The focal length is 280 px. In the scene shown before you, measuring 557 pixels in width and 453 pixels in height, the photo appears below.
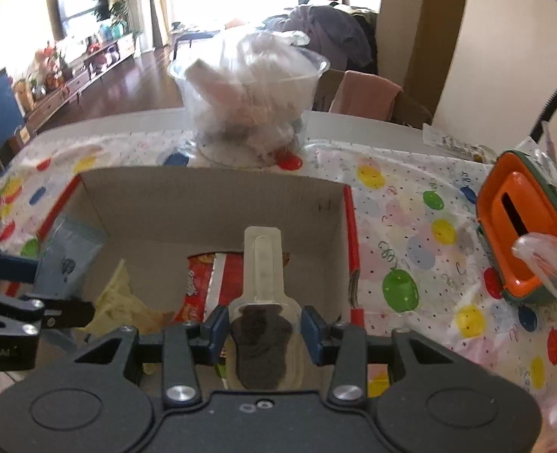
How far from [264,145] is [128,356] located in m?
0.367

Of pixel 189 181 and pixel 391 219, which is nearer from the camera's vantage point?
pixel 189 181

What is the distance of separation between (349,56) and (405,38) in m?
0.525

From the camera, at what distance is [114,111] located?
2.253m

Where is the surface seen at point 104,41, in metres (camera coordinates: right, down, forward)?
(-2.343, -2.635, 2.747)

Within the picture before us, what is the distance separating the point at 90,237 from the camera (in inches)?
5.85

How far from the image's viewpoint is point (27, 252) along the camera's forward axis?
0.975ft

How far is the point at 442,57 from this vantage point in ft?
5.217

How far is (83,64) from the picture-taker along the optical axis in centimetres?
231.5

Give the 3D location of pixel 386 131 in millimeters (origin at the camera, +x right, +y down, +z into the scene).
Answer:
(221, -196, 529)

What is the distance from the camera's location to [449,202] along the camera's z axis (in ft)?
1.307

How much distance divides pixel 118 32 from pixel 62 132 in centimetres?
392.9

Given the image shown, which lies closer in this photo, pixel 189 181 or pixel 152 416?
pixel 152 416

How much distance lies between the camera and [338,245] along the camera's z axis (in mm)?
242

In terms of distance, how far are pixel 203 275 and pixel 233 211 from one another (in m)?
0.074

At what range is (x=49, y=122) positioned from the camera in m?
2.008

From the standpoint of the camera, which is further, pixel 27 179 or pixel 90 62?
pixel 90 62
